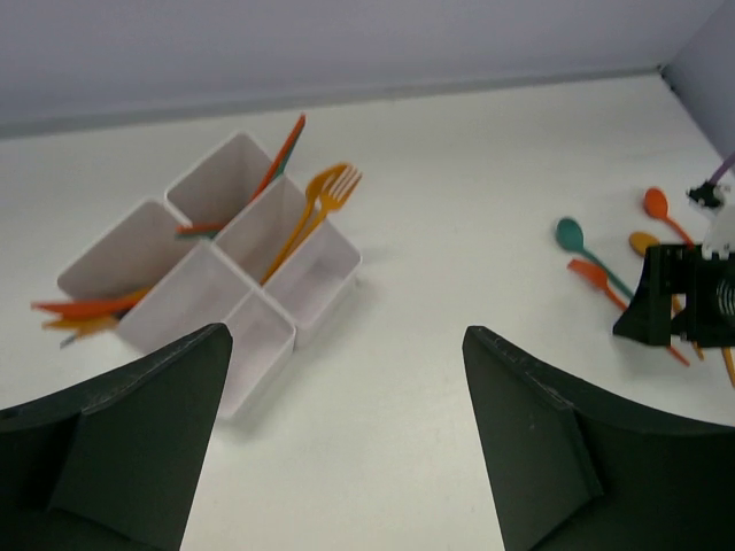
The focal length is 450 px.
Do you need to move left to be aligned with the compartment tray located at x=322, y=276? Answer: Yes
